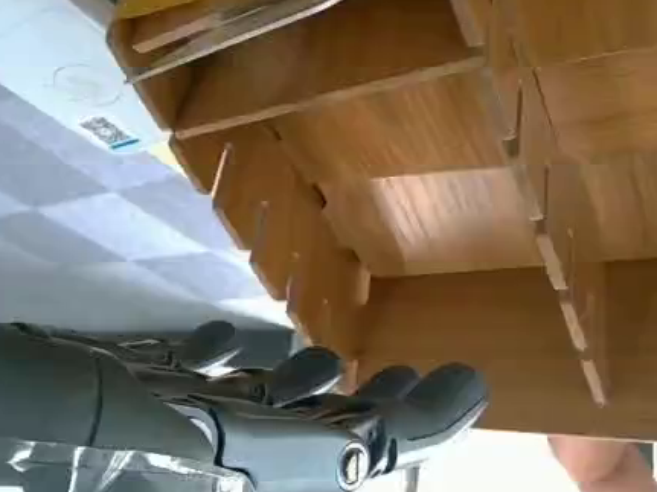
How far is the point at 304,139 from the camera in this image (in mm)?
236

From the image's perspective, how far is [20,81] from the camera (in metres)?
0.28

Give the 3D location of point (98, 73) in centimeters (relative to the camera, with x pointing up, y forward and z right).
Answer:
(7.1, 26.4, -9.4)

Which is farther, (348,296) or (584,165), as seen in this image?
(348,296)

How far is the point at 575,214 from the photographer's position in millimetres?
198

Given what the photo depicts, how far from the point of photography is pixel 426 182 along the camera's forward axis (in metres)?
0.24

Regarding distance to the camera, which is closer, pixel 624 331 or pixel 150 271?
pixel 624 331

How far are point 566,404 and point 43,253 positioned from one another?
3211 mm

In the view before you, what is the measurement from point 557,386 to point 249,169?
12.7 centimetres

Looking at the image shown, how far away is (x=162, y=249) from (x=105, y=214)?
1.055ft

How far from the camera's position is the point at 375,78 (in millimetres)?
160

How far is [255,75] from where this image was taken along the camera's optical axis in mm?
189

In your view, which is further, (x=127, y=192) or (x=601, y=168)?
(x=127, y=192)

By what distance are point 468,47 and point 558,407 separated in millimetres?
129

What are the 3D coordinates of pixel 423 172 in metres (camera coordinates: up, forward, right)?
(0.024, 0.214, 0.030)

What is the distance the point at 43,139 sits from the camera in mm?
2028

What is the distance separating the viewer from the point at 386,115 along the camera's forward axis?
204 mm

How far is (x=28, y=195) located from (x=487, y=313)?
2545mm

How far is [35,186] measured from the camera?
238.6cm

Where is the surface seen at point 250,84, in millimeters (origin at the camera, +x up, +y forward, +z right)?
(47, 188, -23)

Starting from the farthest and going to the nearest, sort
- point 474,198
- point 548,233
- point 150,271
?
point 150,271, point 474,198, point 548,233

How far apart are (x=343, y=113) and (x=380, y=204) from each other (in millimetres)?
50

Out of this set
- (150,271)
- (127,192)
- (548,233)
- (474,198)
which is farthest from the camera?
(150,271)
